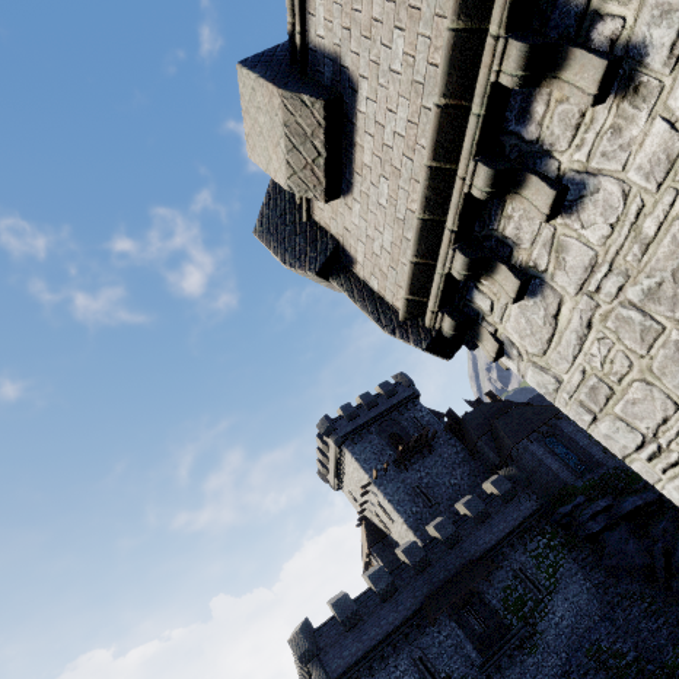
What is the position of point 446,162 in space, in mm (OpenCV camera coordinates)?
(1070, -1773, 4684)

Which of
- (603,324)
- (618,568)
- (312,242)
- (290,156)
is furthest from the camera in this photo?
(618,568)

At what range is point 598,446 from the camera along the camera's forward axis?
40014 mm

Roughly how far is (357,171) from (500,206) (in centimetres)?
194

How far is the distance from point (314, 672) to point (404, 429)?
23.4 meters

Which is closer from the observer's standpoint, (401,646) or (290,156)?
(290,156)

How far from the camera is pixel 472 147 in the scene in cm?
437

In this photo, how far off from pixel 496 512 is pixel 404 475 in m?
10.0

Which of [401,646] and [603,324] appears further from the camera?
[401,646]

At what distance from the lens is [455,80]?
13.6 feet

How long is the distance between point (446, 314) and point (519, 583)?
3369 centimetres

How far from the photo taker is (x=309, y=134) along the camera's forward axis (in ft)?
18.9

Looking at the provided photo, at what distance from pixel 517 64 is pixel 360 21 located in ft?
6.41

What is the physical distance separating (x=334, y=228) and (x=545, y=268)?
3.27m

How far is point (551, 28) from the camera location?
12.0ft

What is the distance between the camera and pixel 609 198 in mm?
3850

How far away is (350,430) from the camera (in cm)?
4640

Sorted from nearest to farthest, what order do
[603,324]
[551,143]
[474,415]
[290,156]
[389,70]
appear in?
[551,143] < [603,324] < [389,70] < [290,156] < [474,415]

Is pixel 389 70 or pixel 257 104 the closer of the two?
pixel 389 70

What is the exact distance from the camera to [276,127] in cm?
604

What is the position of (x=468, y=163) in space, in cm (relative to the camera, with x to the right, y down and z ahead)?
(123, -168, 449)

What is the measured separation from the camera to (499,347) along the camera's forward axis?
219 inches

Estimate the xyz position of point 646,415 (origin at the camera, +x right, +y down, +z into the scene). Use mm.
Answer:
(2845, 707, 4424)
